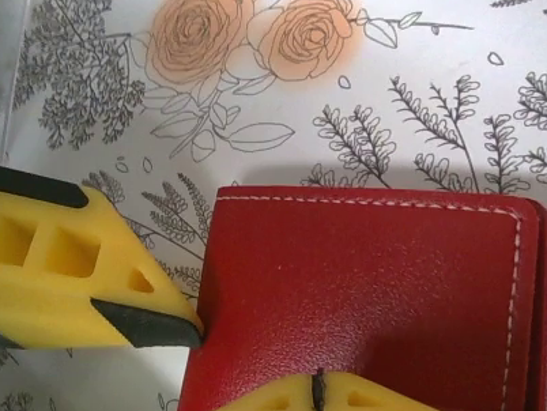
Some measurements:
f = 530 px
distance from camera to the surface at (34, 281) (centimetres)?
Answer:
Roughly 10.9 cm
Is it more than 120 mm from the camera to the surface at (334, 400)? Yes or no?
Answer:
No
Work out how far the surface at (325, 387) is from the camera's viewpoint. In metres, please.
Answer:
Roughly 0.084 m
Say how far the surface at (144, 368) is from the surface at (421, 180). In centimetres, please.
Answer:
Roughly 8.8 cm
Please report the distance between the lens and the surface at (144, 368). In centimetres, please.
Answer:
Roughly 14.5 cm
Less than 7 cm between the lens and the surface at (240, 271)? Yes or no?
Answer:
No
